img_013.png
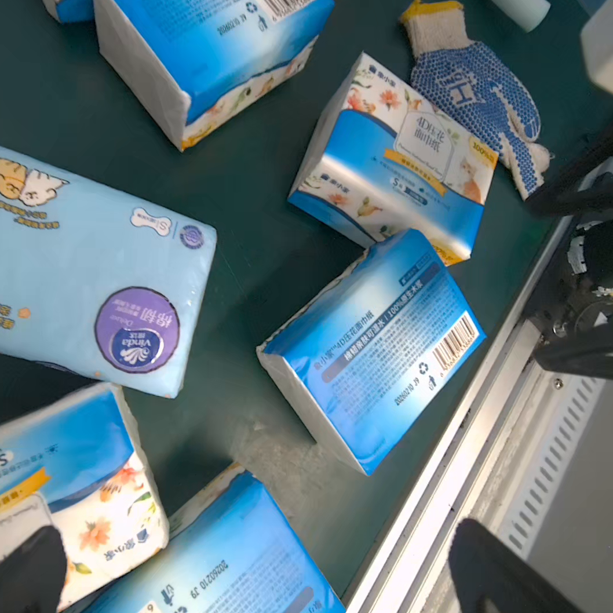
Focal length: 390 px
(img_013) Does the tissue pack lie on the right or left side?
left
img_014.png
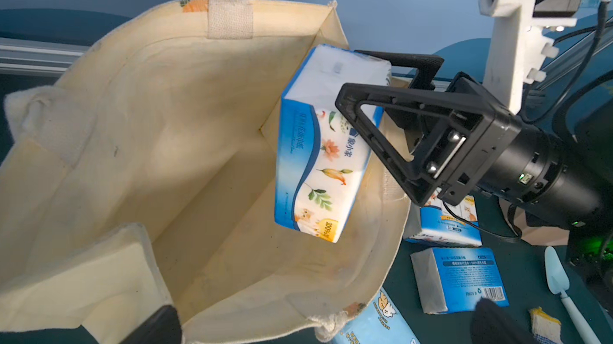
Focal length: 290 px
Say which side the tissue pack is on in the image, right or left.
right
